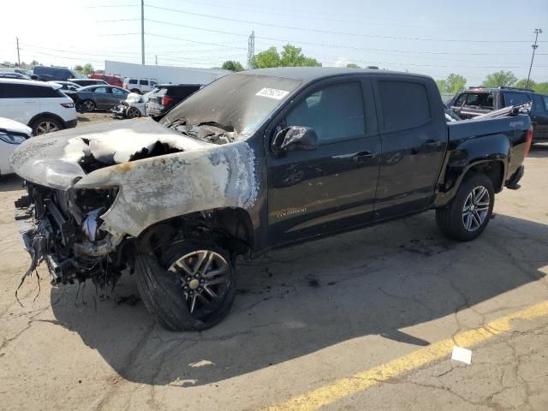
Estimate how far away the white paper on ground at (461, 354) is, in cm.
327.1
